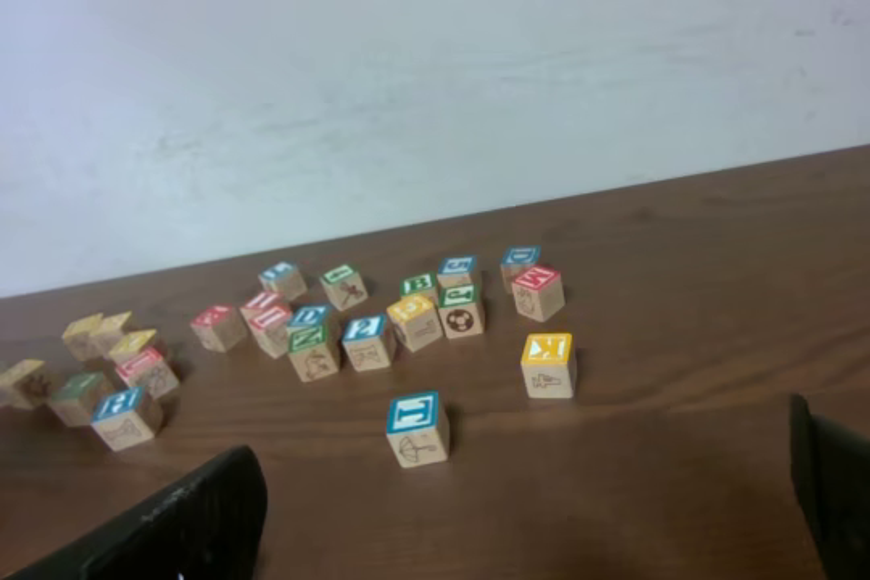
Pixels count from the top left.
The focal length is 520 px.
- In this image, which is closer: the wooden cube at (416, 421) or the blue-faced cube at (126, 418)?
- the wooden cube
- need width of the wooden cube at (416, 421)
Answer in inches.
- approximately 1.4 inches
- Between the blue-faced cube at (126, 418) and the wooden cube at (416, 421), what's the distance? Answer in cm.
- approximately 22.9 centimetres
